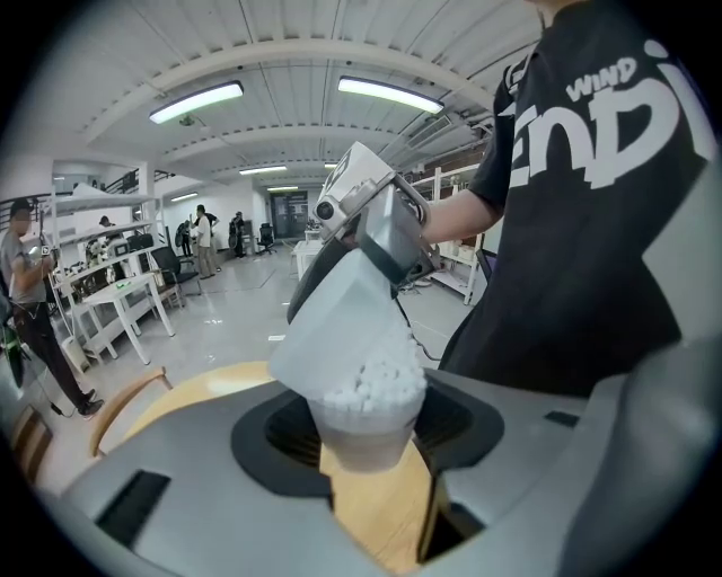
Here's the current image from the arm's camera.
> Depth reading at point (445, 251)? Answer in meters. Reply in plain English.
The camera is 2.50m from point (445, 251).
> What's the range from the camera to point (457, 309)? Answer in meters. Reply in plain English.
Roughly 2.17m.
> which one is more distant point (390, 162) or point (278, 314)
Reply in plain English.
Point (390, 162) is the more distant one.
> Please report the distance between the lens and point (266, 295). Answer in meters. Reply in plain English.
That's 2.50m.
> How far is point (423, 310) from me, looking through this camera? Answer in meters. Reply in plain English.
It's roughly 2.17m from the lens.
> Roughly how far is point (445, 251) from point (423, 310) in the actual scene? Answer in meters. Reply in plain English.
That's roughly 1.05m.
> Camera-to-point (282, 292) range? Answer in meters. Reply in plain English.
Point (282, 292) sits about 2.64m away.
> I'd like to know the distance between point (390, 162) and point (457, 309). Answer in meters. Reply in plain English.
I'd say 4.76m.
